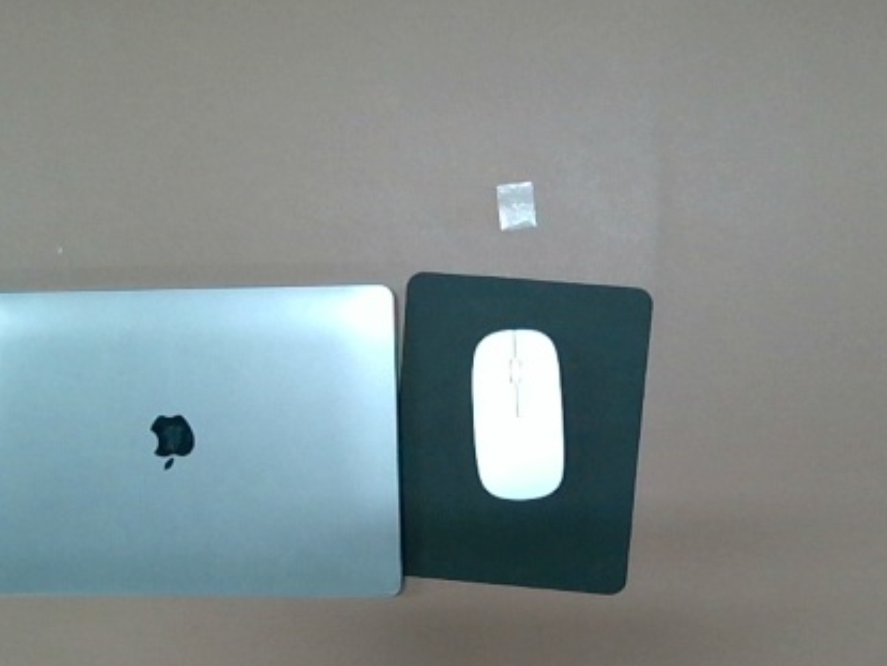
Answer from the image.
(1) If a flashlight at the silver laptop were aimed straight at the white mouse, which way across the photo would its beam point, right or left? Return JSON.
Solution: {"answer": "right"}
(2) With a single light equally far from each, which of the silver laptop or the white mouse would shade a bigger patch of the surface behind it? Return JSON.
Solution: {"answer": "the silver laptop"}
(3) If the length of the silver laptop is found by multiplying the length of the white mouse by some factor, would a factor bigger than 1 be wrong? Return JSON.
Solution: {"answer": "no"}
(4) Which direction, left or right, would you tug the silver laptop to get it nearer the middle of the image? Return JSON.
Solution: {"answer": "right"}
